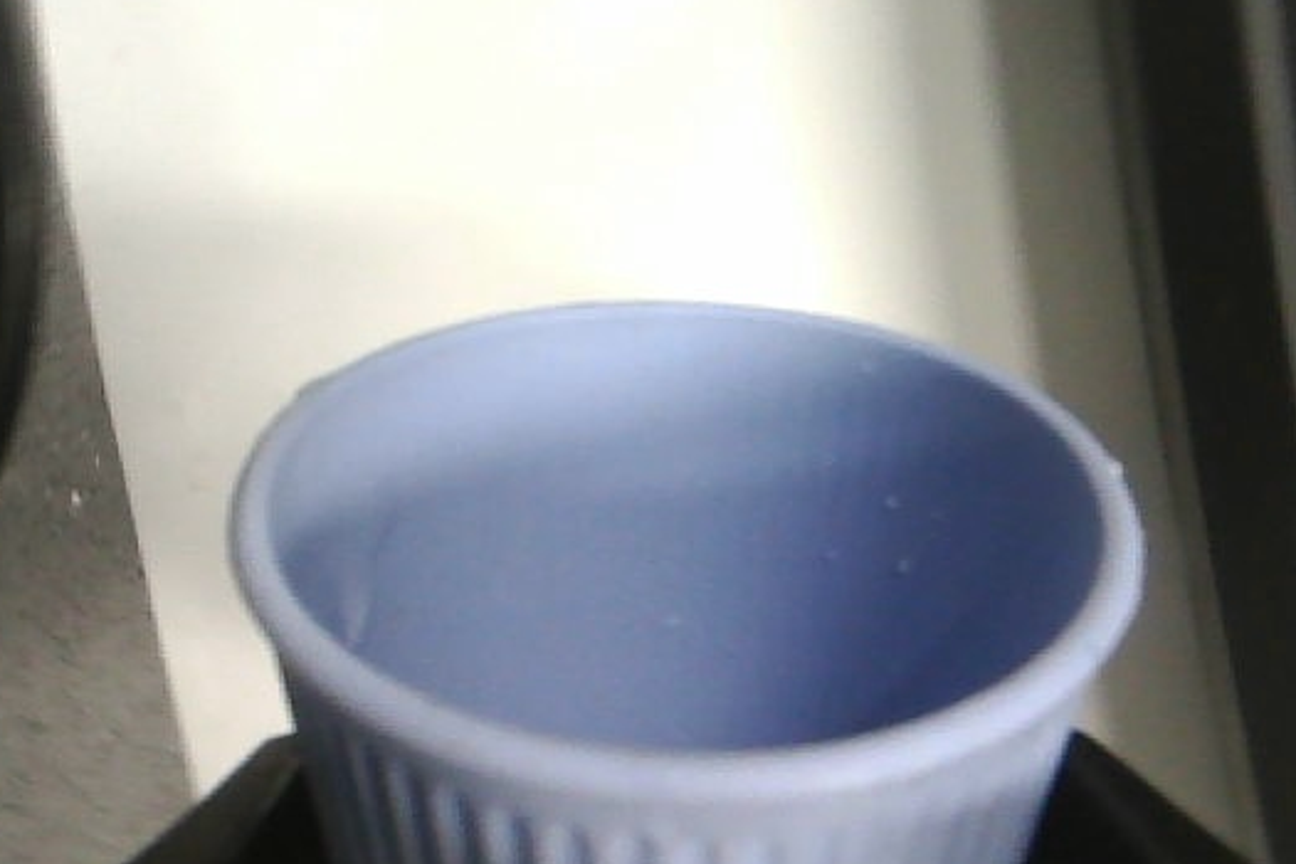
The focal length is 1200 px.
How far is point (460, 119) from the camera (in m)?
0.354
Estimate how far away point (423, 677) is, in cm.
14.2
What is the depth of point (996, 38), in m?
0.316
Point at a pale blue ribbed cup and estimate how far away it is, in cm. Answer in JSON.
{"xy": [692, 625], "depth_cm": 15.9}
